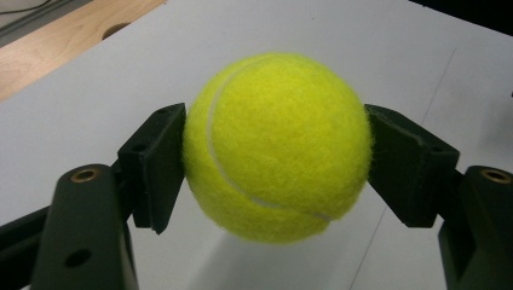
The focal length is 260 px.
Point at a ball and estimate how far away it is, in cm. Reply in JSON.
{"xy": [276, 145], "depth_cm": 8.3}
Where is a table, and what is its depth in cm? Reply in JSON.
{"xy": [339, 36], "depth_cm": 28.7}
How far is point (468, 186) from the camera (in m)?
0.069
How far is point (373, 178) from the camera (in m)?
0.102
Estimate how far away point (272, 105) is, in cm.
8.4
